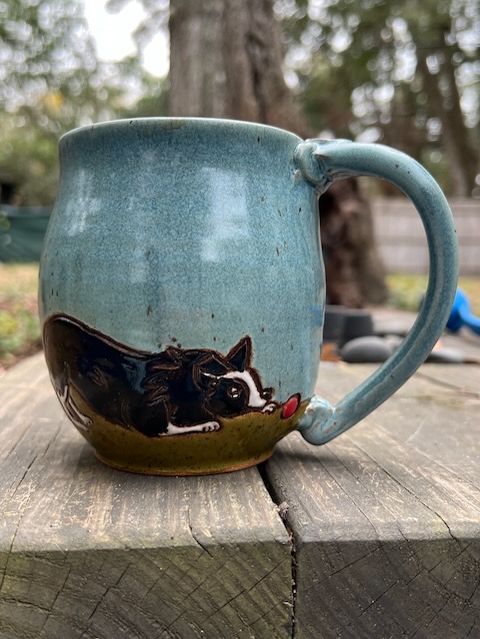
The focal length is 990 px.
Find the distance between the blue glazed mug near (210, 289) and the camera.
A: 54.3 centimetres
B: 104.2 centimetres
C: 200.0 centimetres
D: 28.3 centimetres
D: 28.3 centimetres
depth of the mug handle near (439, 284)
A: 29.4 centimetres
B: 16.9 centimetres
A: 29.4 centimetres
At what distance from the camera does the mug rim near (177, 124) appear?
A: 7.3 centimetres
B: 28.7 centimetres
C: 57.1 centimetres
D: 14.4 centimetres
B: 28.7 centimetres
Estimate depth: the spot at pixel (224, 367).
A: 6.6 centimetres
B: 13.7 centimetres
C: 28.5 centimetres
C: 28.5 centimetres
